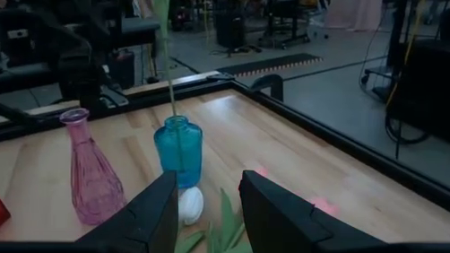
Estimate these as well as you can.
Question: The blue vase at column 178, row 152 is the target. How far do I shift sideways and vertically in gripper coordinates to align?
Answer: 0.019m left, 0.107m down

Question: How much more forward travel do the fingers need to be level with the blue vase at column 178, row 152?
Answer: approx. 0.263m

